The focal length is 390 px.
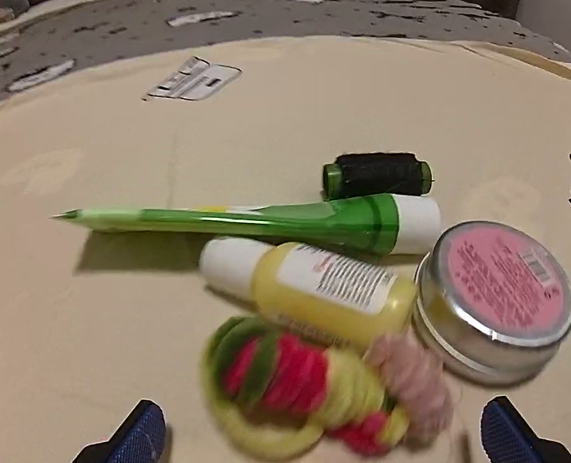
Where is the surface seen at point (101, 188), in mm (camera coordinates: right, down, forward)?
(-107, -28, 213)

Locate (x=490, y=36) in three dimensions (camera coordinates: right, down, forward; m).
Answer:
(0.292, -0.308, 0.484)

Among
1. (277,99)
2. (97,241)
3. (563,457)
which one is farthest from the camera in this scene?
(277,99)

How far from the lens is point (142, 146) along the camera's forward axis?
0.242 metres

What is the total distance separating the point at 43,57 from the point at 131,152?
14.99 inches

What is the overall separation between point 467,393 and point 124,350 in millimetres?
130

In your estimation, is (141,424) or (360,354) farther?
(360,354)

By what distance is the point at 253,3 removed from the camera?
548 mm

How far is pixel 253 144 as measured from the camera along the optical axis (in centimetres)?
23.8

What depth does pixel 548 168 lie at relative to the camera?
23.9 centimetres

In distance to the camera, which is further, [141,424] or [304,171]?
[304,171]

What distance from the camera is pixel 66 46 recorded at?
46.3 cm

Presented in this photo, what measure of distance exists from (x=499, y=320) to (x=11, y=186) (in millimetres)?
289

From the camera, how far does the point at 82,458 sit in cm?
7.3

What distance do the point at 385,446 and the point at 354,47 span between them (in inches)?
14.89

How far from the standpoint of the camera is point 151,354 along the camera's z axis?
13.7cm

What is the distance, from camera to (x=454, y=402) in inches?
4.76

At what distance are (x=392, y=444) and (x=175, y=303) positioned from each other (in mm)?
99

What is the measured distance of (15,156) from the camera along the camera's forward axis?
0.250 metres

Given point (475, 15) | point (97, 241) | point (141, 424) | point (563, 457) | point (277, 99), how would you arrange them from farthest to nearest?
point (475, 15) > point (277, 99) > point (97, 241) > point (141, 424) > point (563, 457)

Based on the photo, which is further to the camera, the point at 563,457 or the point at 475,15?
the point at 475,15

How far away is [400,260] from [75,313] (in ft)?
0.474

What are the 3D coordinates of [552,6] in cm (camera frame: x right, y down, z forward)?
(106.5, -102.2, 118.7)
